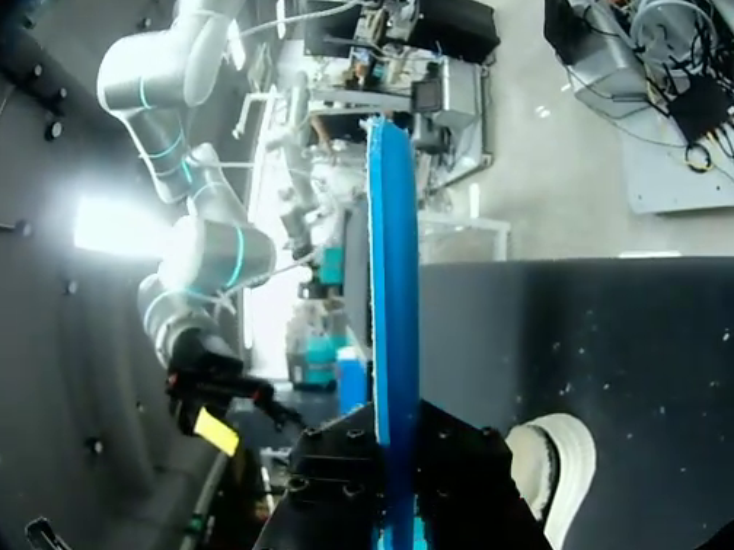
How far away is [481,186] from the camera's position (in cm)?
174.8

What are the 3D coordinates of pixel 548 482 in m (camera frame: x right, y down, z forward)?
(0.125, 0.147, 0.153)

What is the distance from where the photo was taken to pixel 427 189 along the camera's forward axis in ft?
8.586

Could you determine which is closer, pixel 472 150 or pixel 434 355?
pixel 434 355

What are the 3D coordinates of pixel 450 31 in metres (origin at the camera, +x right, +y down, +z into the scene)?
(0.458, -1.522, 1.408)

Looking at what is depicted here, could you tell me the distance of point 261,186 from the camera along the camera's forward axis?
16.576 ft

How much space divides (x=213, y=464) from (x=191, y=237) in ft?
15.632

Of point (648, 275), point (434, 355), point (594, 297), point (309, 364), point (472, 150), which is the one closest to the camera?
point (648, 275)

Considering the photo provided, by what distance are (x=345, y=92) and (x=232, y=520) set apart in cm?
498.1

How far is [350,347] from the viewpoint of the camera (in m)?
1.830

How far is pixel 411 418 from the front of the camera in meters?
0.080

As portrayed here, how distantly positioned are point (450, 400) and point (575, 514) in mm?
283

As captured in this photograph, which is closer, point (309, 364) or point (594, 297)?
point (594, 297)

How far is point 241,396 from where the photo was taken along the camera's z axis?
29.0cm

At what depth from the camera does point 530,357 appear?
26.1cm

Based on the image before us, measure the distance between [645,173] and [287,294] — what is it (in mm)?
5535

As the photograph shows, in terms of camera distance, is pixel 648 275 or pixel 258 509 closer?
pixel 648 275

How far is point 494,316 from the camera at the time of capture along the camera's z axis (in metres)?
0.337

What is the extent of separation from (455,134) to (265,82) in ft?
15.091

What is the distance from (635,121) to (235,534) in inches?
201.46

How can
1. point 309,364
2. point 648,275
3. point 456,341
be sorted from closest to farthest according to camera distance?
point 648,275 < point 456,341 < point 309,364

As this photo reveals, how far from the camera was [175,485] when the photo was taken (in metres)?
2.599

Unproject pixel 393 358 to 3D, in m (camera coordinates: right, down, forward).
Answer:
(0.007, 0.022, 0.078)
